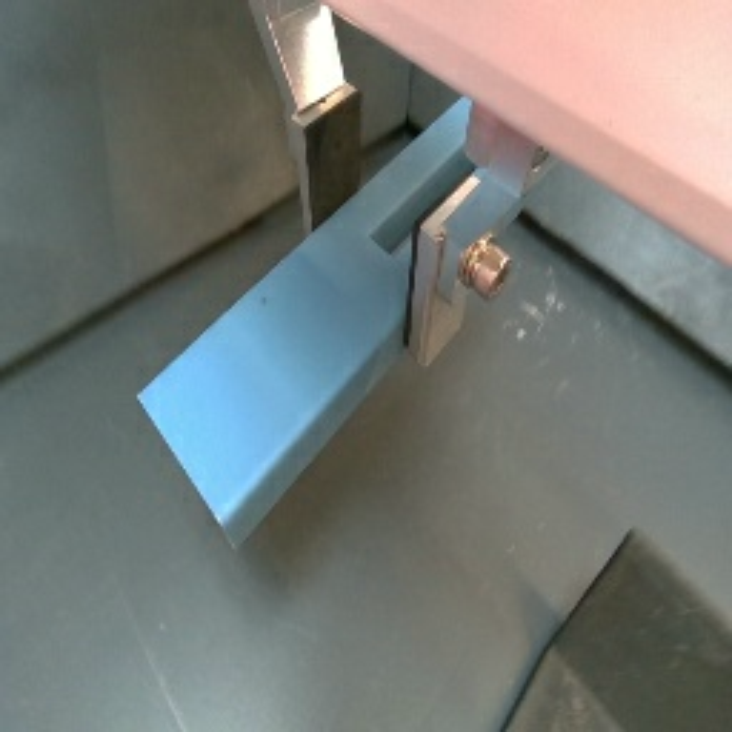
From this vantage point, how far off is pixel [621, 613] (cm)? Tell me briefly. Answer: Looks like 14.1 cm.
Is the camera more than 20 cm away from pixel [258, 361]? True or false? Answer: false
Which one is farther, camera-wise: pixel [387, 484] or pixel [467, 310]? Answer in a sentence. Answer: Pixel [467, 310] is farther.
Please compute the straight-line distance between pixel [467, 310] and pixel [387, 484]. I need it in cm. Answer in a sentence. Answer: It comes to 9.0 cm.
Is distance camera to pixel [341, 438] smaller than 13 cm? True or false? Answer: false
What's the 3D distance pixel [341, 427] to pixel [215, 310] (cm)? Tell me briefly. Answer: 8.0 cm or so.
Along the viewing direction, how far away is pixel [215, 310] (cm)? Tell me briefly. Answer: 22.2 cm, roughly.
